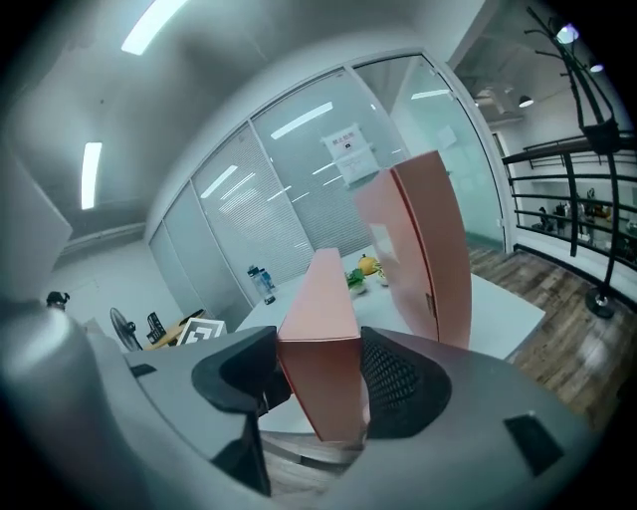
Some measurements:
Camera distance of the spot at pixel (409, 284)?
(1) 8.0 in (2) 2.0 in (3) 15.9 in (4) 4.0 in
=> (1)
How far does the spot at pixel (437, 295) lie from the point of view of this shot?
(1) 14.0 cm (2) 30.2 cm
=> (1)
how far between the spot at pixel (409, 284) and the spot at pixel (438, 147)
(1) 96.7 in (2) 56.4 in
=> (1)
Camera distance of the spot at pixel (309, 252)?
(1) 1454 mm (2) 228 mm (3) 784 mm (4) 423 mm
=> (1)
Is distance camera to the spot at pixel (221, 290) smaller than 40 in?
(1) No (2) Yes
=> (1)
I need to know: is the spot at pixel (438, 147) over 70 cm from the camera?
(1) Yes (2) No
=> (1)
